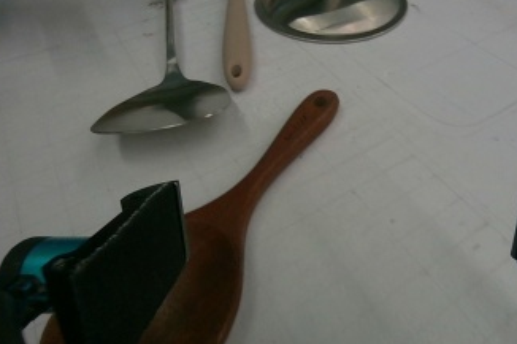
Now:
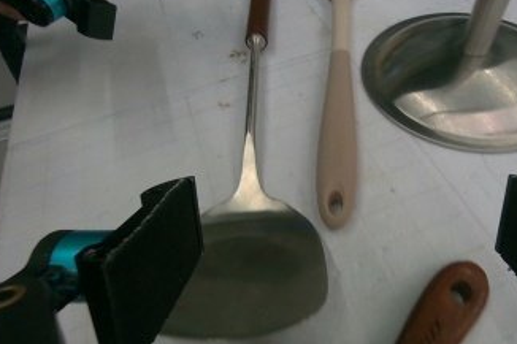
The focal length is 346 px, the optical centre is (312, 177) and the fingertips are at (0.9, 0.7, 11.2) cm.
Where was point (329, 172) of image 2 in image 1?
[230, 55]
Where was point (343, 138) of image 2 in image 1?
[239, 36]
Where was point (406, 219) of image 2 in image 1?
[289, 82]
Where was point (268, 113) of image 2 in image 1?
[184, 36]
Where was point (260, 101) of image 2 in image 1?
[176, 28]
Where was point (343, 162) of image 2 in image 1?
[240, 48]
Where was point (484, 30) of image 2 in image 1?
out of view
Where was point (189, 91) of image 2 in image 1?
[116, 29]
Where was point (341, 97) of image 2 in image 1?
[237, 13]
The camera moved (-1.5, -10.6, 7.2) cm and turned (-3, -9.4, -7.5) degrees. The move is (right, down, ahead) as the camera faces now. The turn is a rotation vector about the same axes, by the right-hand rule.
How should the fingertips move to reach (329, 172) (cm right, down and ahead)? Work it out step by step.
Same point in image 1: (230, 55)
Lens distortion: small
Corrected for the turn = (230, 55) rotated by (3, 9.4, 7.5) degrees = (305, 31)
Disparity in y = 31 − 172 = -141 px
Pixels from centre = 31 − 177 = -146 px
Depth = (focal length × move down − pixels from centre × move ahead) / disparity = (346 × (-10.6) − (-146) × 7.2) / (-141) = (-3667.6 − (-1051.2)) / (-141) = -2616.4 / (-141) = 18.6 cm
Right of the camera = (x − centre x) × depth / focal length = (329 − 312) × 18.6 / 346 = 0.9 cm
Down from the camera = (y − centre y) × depth / focal length = (172 − 177) × 18.6 / 346 = -0.3 cm
From the fingertips = (right, down, depth) − fingertips = (0.9, -0.3, 18.6) − (0.9, 0.7, 11.2) = (0.0, -1.0, 7.4) cm
Between the fingers? no
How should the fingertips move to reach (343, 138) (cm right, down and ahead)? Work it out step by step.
Same point in image 1: (239, 36)
Lens distortion: small
Corrected for the turn = (239, 36) rotated by (3, 9.4, 7.5) degrees = (316, 12)
Disparity in y = 12 − 138 = -126 px
Pixels from centre = 12 − 177 = -165 px
Depth = (focal length × move down − pixels from centre × move ahead) / disparity = (346 × (-10.6) − (-165) × 7.2) / (-126) = (-3667.6 − (-1188)) / (-126) = -2479.6 / (-126) = 19.7 cm
Right of the camera = (x − centre x) × depth / focal length = (343 − 312) × 19.7 / 346 = 1.8 cm
Down from the camera = (y − centre y) × depth / focal length = (138 − 177) × 19.7 / 346 = -2.2 cm
From the fingertips = (right, down, depth) − fingertips = (1.8, -2.2, 19.7) − (0.9, 0.7, 11.2) = (0.9, -2.9, 8.5) cm
Between the fingers? no
